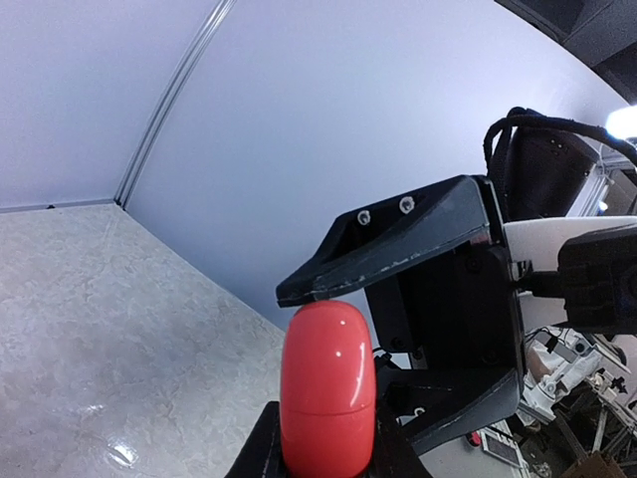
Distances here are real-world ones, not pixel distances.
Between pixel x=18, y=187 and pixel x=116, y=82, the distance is 31 cm.
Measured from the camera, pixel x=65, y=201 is 67 cm away.
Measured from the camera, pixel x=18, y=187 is 52 cm away.
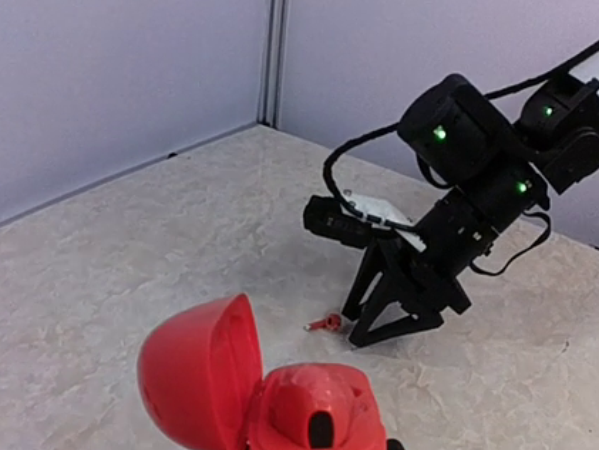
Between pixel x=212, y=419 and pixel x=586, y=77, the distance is 36 cm.
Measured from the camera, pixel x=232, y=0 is 79 cm away.
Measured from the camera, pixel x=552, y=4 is 61 cm away.
